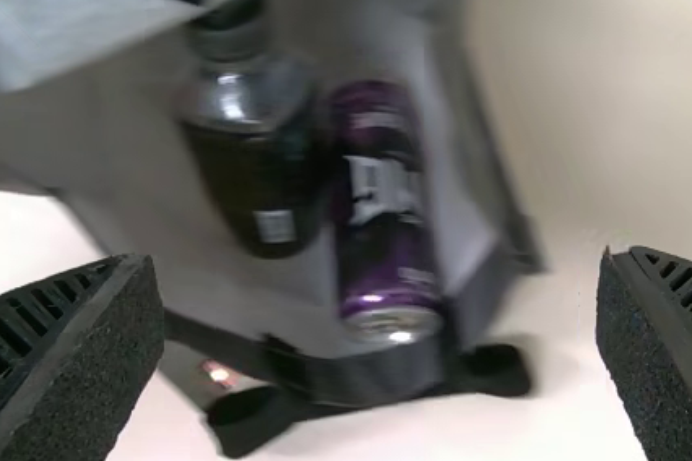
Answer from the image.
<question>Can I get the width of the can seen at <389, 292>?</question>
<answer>5.2cm</answer>
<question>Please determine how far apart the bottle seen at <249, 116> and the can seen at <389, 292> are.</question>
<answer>11.1cm</answer>
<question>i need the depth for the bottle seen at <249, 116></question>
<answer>31.3cm</answer>
